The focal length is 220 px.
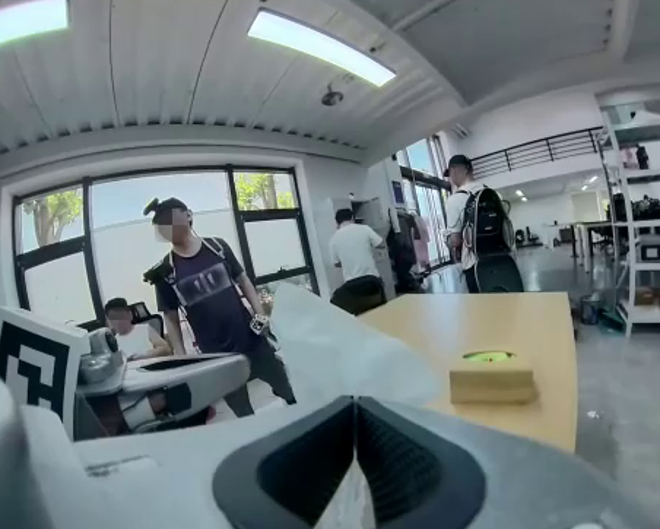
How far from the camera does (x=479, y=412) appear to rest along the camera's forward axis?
297 mm

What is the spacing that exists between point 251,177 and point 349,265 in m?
1.72

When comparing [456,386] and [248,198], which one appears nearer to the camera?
[456,386]

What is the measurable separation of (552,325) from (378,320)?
741 mm

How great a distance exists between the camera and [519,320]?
611 mm

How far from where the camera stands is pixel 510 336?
0.53 meters

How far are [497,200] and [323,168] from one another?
7.943 ft

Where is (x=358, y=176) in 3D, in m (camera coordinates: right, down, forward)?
(0.442, -1.455, 3.496)

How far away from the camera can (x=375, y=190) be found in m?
3.73

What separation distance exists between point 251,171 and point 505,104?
3.22 metres

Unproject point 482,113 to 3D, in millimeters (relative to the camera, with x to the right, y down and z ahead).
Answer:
(1802, -1934, 2082)

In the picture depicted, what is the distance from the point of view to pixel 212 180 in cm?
246.2

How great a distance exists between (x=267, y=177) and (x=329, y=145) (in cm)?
99.9

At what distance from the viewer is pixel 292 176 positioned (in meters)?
3.06

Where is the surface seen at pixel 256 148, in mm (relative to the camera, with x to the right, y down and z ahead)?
(-895, -1385, 2486)

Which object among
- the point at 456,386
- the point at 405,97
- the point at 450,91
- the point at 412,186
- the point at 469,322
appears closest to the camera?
the point at 456,386

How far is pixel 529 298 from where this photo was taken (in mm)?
770

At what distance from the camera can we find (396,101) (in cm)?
227.0

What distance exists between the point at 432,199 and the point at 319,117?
384.8cm

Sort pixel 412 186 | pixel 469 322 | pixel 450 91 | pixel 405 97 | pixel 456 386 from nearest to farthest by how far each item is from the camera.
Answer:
pixel 456 386 < pixel 469 322 < pixel 450 91 < pixel 405 97 < pixel 412 186

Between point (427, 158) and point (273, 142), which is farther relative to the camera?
point (427, 158)

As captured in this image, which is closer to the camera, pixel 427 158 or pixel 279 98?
pixel 279 98

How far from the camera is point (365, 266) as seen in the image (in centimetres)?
224.8
